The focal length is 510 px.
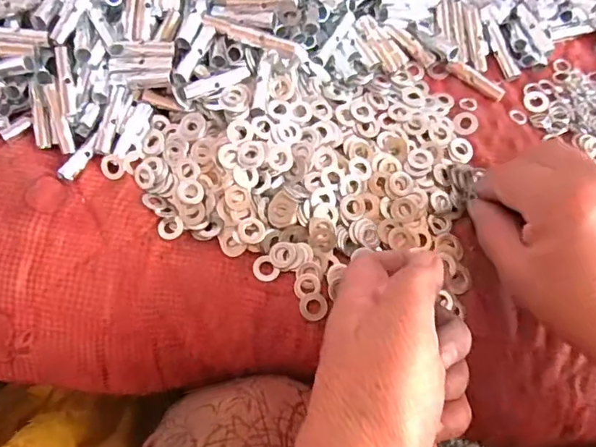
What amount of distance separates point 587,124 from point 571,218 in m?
0.14

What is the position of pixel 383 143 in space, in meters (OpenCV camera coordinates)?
(0.055, -0.051, 0.335)

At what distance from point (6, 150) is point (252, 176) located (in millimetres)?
160

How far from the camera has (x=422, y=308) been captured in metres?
0.22

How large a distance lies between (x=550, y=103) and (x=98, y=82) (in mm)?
298

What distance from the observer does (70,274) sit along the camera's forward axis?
288 millimetres

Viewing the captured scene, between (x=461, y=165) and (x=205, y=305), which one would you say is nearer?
(x=205, y=305)

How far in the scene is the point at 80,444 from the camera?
0.35m

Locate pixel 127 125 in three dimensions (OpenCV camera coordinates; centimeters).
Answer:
(-10.7, -6.2, 31.7)

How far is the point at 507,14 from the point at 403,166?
0.14 metres

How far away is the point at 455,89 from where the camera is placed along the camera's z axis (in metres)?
0.36

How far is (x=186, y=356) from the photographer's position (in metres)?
0.30

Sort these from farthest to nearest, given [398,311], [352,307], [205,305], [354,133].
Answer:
1. [354,133]
2. [205,305]
3. [352,307]
4. [398,311]

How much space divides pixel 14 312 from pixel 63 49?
16.0 cm

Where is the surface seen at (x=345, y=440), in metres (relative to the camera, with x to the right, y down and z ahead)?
(0.018, 0.081, 0.195)

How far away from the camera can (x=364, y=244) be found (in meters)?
0.31

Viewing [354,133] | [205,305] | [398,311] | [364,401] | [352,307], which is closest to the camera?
[364,401]

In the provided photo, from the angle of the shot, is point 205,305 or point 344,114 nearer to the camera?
point 205,305

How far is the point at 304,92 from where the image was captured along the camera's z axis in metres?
0.34

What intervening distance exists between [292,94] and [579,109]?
0.631ft

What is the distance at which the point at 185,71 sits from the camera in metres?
0.30

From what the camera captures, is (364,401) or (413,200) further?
(413,200)

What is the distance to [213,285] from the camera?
0.967ft
